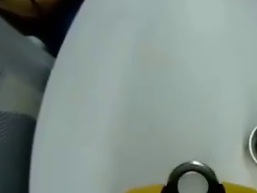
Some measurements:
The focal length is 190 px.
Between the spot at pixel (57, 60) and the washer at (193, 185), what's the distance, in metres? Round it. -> distance from the spot at pixel (57, 60) to the washer at (193, 185) is roughly 0.21 metres
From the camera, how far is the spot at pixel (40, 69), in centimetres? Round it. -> From the lens, the spot at pixel (40, 69) is about 23 centimetres away.
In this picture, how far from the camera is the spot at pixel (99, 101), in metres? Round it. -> Along the camera's viewing axis, the spot at pixel (99, 101) is 0.18 metres out.
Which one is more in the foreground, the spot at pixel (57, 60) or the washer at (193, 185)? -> Out of the spot at pixel (57, 60) and the washer at (193, 185), closest to the camera is the washer at (193, 185).
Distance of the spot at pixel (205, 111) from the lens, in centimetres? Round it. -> The spot at pixel (205, 111) is at a depth of 15 centimetres.
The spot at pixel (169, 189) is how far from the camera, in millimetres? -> From the viewpoint of this photo, the spot at pixel (169, 189) is 122 millimetres away.
